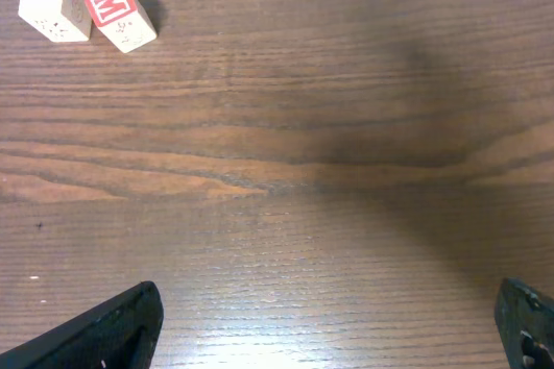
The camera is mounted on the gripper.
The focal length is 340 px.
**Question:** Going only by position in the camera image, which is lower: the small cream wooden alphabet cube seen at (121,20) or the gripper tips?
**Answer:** the gripper tips

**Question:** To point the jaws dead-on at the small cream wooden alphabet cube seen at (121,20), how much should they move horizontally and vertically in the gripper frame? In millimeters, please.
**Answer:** left 142 mm, up 80 mm

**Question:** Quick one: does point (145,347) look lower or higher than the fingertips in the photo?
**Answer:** lower

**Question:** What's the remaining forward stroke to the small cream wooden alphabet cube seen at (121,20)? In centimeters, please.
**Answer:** 19.1 cm

